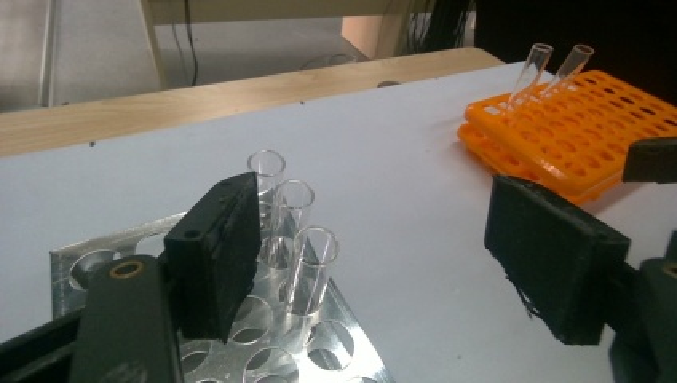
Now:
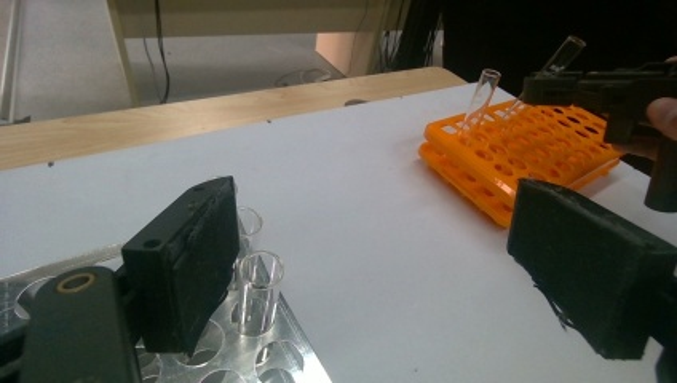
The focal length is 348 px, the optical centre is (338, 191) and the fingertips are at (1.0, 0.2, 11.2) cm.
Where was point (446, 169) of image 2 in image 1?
[487, 152]
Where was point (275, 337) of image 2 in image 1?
[323, 317]
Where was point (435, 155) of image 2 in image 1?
[474, 137]
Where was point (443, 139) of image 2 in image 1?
[485, 120]
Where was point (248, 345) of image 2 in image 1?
[296, 324]
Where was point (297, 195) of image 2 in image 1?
[334, 176]
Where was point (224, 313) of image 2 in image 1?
[271, 291]
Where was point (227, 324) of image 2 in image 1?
[275, 302]
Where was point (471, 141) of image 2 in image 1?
[516, 122]
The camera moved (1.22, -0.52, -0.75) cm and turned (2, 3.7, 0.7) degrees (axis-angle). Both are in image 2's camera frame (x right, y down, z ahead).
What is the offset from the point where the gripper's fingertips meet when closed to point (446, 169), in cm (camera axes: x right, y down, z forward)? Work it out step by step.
In image 1: (487, 152)
Lens distortion: small, but there's too little parallax to triangulate reliably
Estimated depth ≈ 34.2 cm
Right of the camera = (x - centre x) · depth / focal length = (446 - 338) · 34.2 / 348 = 10.6 cm
Down from the camera = (y - centre y) · depth / focal length = (169 - 191) · 34.2 / 348 = -2.2 cm
From the fingertips = (right, down, depth) - fingertips = (10.6, -2.2, 34.2) - (1.0, 0.2, 11.2) = (9.6, -2.4, 23.0) cm
Between the fingers? no
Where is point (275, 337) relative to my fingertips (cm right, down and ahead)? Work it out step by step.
In image 1: (323, 317)
Lens distortion: small
With the camera's turn undone = (323, 317) rotated by (-2, -3.7, -0.7) degrees = (302, 332)
Disparity in x = 302 - 275 = 27 px
Pixels from centre = 302 - 338 = -36 px
Depth = (focal length · move right - pixels from centre · move ahead) / disparity = (348 · 1.22 - (-36) · (-0.75)) / 27 = (424.56 - 27) / 27 = 397.56 / 27 = 14.7 cm
Right of the camera = (x - centre x) · depth / focal length = (275 - 338) · 14.7 / 348 = -2.7 cm
Down from the camera = (y - centre y) · depth / focal length = (337 - 191) · 14.7 / 348 = 6.2 cm
From the fingertips = (right, down, depth) - fingertips = (-2.7, 6.2, 14.7) - (1.0, 0.2, 11.2) = (-3.7, 6.0, 3.5) cm
Between the fingers? no
